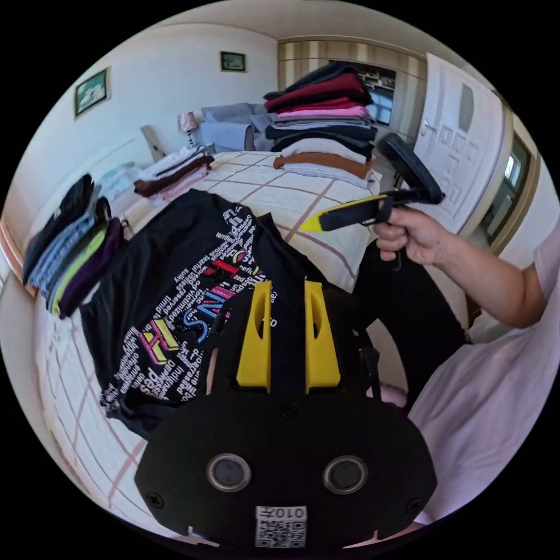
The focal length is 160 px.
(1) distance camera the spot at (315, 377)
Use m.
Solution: 0.063 m
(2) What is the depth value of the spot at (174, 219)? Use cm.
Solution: 44.1 cm
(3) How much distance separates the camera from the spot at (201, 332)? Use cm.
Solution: 25.9 cm
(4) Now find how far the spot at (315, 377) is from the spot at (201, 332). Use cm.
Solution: 25.5 cm
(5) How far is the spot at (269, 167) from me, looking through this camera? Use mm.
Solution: 682 mm
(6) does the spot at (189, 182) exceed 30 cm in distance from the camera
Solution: yep
